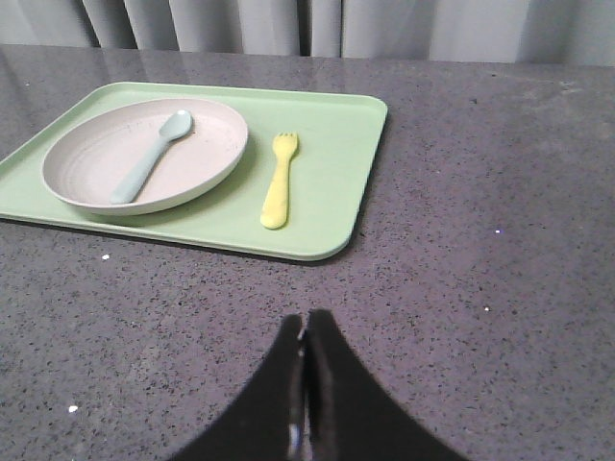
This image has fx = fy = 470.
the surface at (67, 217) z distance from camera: 430 mm
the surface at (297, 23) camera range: 687 mm
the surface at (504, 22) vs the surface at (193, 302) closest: the surface at (193, 302)
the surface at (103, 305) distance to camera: 352 mm
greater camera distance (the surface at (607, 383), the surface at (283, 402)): the surface at (607, 383)
